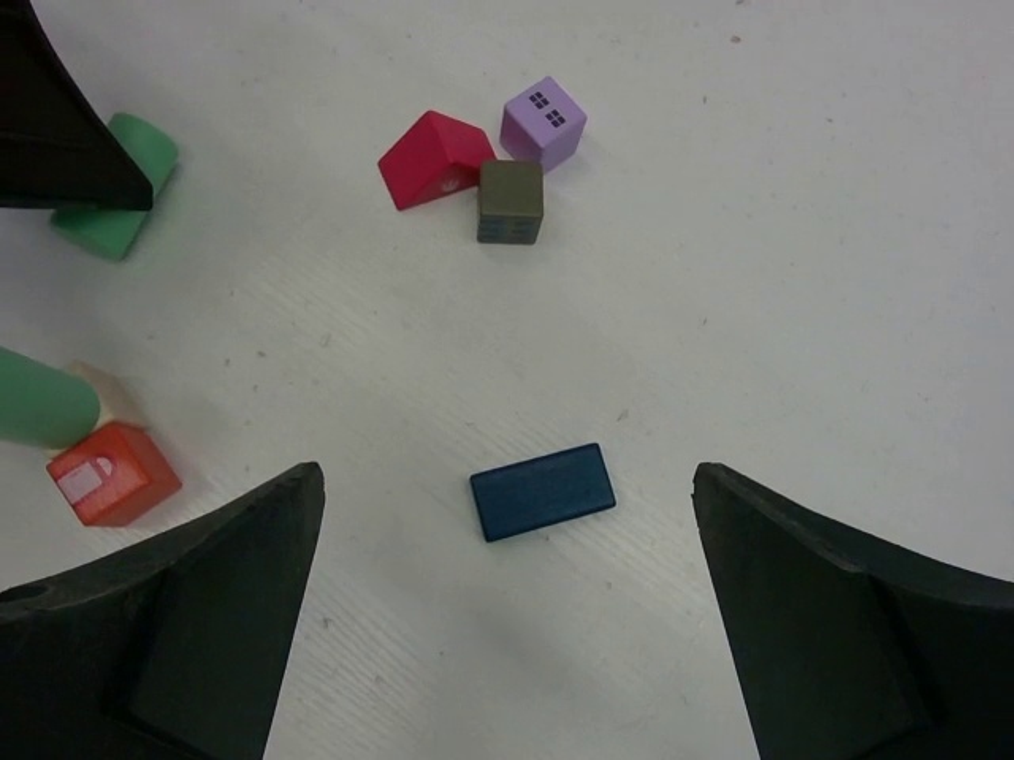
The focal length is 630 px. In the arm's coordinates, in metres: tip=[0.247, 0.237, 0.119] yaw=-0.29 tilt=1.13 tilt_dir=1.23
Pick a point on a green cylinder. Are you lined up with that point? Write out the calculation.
Green cylinder: at (48, 404)
Spot straight below the gripper: (489, 501)
Offset right in the picture ≈ -0.155 m
Offset up in the picture ≈ 0.028 m
Picture right, in the arm's axes = (cos(yaw), sin(yaw)) = (cos(-0.29), sin(-0.29)) = (0.958, -0.286)
Picture up, in the arm's axes = (-sin(yaw), cos(yaw)) = (0.286, 0.958)
Move = offset right × picture right + offset up × picture up = -0.155 × (0.958, -0.286) + 0.028 × (0.286, 0.958) = (-0.140, 0.071) m
Target = tip + move = (0.247, 0.237) + (-0.140, 0.071) = (0.107, 0.308) m
Length of the move = √((-0.140)² + 0.071²) = 0.157 m
Lined up (within 0.02 m)? 0.157 ≥ 0.02, so no
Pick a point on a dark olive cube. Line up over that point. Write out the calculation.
Dark olive cube: at (509, 182)
Spot straight below the gripper: (489, 501)
Offset right in the picture ≈ 0.006 m
Offset up in the picture ≈ 0.143 m
Picture right, in the arm's axes = (cos(yaw), sin(yaw)) = (cos(-0.29), sin(-0.29)) = (0.958, -0.286)
Picture up, in the arm's axes = (-sin(yaw), cos(yaw)) = (0.286, 0.958)
Move = offset right × picture right + offset up × picture up = 0.006 × (0.958, -0.286) + 0.143 × (0.286, 0.958) = (0.047, 0.135) m
Target = tip + move = (0.247, 0.237) + (0.047, 0.135) = (0.294, 0.372) m
Length of the move = √(0.047² + 0.135²) = 0.143 m
Already lined up (within 0.02 m)? 0.143 ≥ 0.02, so no
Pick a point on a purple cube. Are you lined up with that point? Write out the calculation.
Purple cube: at (544, 122)
Spot straight below the gripper: (489, 501)
Offset right in the picture ≈ 0.023 m
Offset up in the picture ≈ 0.175 m
Picture right, in the arm's axes = (cos(yaw), sin(yaw)) = (cos(-0.29), sin(-0.29)) = (0.958, -0.286)
Picture up, in the arm's axes = (-sin(yaw), cos(yaw)) = (0.286, 0.958)
Move = offset right × picture right + offset up × picture up = 0.023 × (0.958, -0.286) + 0.175 × (0.286, 0.958) = (0.072, 0.161) m
Target = tip + move = (0.247, 0.237) + (0.072, 0.161) = (0.319, 0.398) m
Length of the move = √(0.072² + 0.161²) = 0.176 m
Lined up (within 0.02 m)? 0.176 ≥ 0.02, so no
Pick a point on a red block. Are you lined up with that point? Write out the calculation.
Red block: at (434, 162)
Spot straight below the gripper: (489, 501)
Offset right in the picture ≈ -0.028 m
Offset up in the picture ≈ 0.153 m
Picture right, in the arm's axes = (cos(yaw), sin(yaw)) = (cos(-0.29), sin(-0.29)) = (0.958, -0.286)
Picture up, in the arm's axes = (-sin(yaw), cos(yaw)) = (0.286, 0.958)
Move = offset right × picture right + offset up × picture up = -0.028 × (0.958, -0.286) + 0.153 × (0.286, 0.958) = (0.017, 0.155) m
Target = tip + move = (0.247, 0.237) + (0.017, 0.155) = (0.264, 0.392) m
Length of the move = √(0.017² + 0.155²) = 0.156 m
Lined up (within 0.02 m)? 0.156 ≥ 0.02, so no
